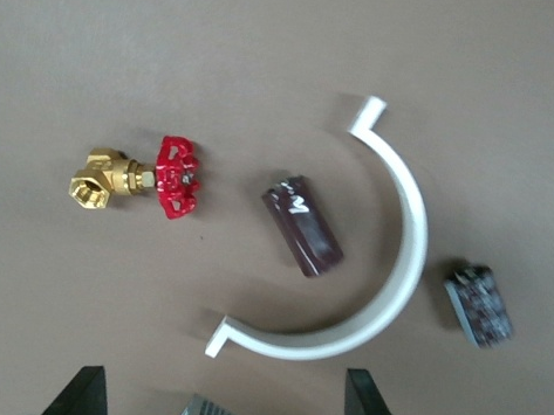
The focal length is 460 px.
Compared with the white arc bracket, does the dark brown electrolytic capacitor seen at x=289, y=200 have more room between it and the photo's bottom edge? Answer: Yes
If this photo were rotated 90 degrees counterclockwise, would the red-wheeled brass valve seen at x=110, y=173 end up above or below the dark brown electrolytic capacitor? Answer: Below
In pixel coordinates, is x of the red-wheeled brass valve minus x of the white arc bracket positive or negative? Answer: Negative
